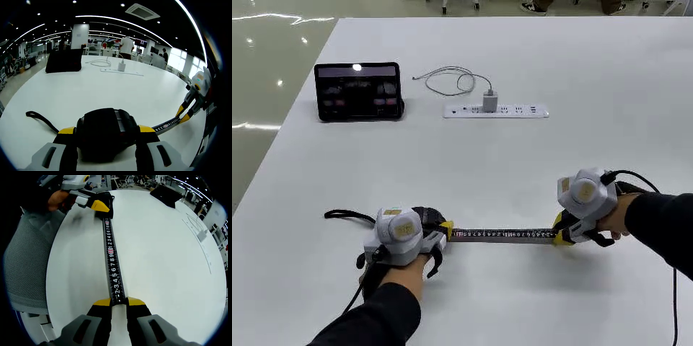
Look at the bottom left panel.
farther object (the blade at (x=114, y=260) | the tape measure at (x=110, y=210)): tape measure
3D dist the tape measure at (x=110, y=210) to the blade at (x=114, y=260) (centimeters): 15
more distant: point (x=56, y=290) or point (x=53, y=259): point (x=53, y=259)
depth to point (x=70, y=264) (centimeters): 16
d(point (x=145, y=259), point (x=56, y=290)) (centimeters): 22
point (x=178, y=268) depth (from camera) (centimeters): 14
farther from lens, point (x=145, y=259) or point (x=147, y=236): point (x=147, y=236)
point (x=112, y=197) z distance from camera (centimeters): 16
